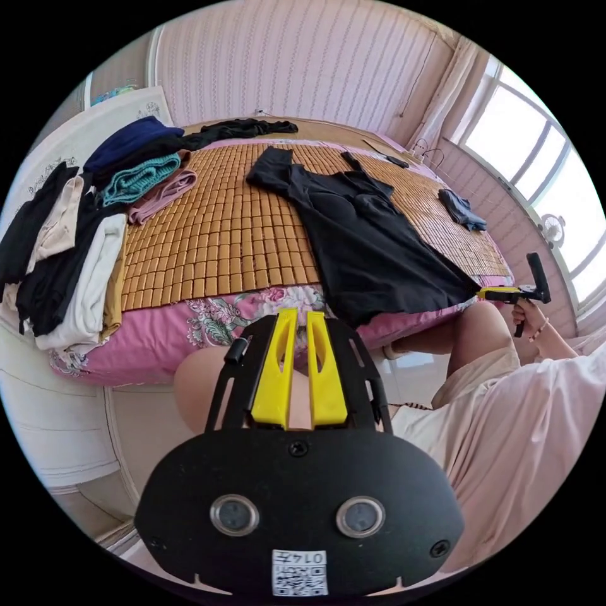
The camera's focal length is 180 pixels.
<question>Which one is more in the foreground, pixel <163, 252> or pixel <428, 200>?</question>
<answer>Pixel <163, 252></answer>
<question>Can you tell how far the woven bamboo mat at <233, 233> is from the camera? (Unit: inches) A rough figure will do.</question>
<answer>14 inches</answer>
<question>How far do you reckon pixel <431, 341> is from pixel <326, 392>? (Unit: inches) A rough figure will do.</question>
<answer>29 inches</answer>
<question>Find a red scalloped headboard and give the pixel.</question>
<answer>No red scalloped headboard visible</answer>
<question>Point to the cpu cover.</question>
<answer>Not in view</answer>
